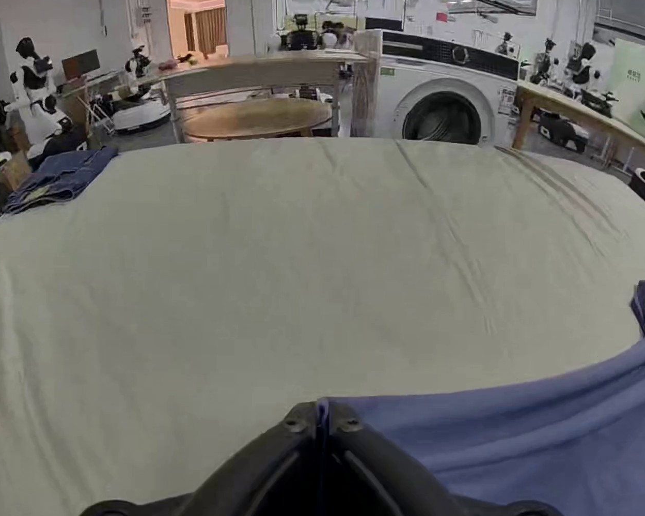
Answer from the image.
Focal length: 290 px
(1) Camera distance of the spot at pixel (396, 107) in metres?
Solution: around 0.988 meters
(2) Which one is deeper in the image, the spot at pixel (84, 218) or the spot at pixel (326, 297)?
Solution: the spot at pixel (84, 218)
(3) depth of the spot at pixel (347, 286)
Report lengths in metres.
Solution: around 0.300 meters
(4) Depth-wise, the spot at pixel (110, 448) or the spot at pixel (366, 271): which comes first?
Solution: the spot at pixel (110, 448)
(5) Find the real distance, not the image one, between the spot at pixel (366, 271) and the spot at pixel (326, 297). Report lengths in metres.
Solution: around 0.058 meters
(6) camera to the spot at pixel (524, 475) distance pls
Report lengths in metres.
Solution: around 0.120 meters
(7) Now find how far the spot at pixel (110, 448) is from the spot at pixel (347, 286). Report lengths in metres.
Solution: around 0.267 meters
